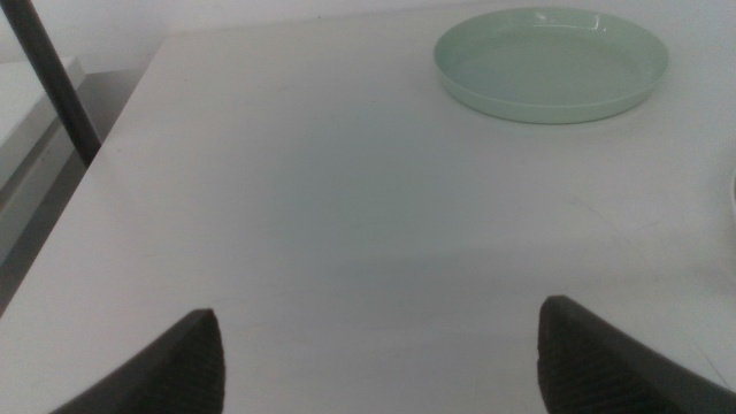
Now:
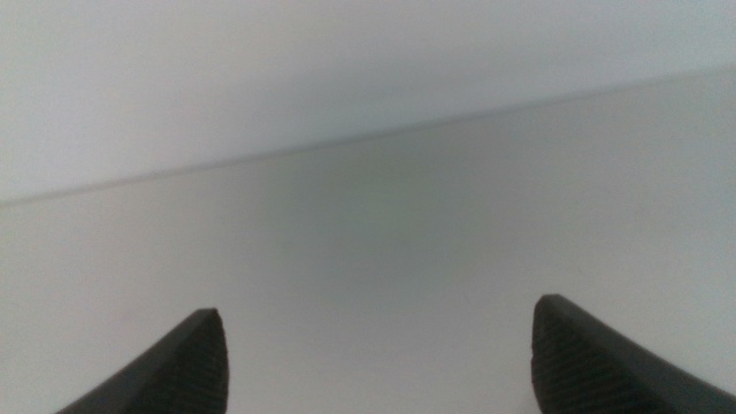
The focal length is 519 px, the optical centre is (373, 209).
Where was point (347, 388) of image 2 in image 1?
[495, 127]
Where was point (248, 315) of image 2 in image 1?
[392, 84]
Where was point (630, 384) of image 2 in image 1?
on the gripper
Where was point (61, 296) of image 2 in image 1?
[221, 73]
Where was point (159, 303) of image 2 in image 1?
[307, 77]
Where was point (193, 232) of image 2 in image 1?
[343, 41]
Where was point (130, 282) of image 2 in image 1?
[282, 66]
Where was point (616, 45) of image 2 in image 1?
out of view
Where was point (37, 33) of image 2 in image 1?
out of view
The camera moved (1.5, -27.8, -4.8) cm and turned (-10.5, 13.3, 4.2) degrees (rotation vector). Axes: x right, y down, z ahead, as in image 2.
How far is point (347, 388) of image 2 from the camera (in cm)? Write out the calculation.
Match in image 1: (495, 127)
Lens distortion: small
Corrected for the turn = (495, 127) rotated by (10.5, -13.3, -4.2) degrees = (365, 24)
Shift in y = 24 - 388 = -364 px
Pixels from centre = 24 - 209 = -185 px
Depth = (focal length * move down - pixels from centre * move ahead) / shift = (519 * (-27.8) - (-185) * (-4.8)) / (-364) = (-14428.2 - 888) / (-364) = -15316.2 / (-364) = 42.1 cm
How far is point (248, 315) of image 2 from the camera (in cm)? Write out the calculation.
Match in image 1: (392, 84)
Lens distortion: small
Corrected for the turn = (392, 84) rotated by (10.5, -13.3, -4.2) degrees = (253, -23)
Shift in y = -23 - 315 = -338 px
Pixels from centre = -23 - 209 = -232 px
Depth = (focal length * move down - pixels from centre * move ahead) / shift = (519 * (-27.8) - (-232) * (-4.8)) / (-338) = (-14428.2 - 1113.6) / (-338) = -15541.8 / (-338) = 46.0 cm
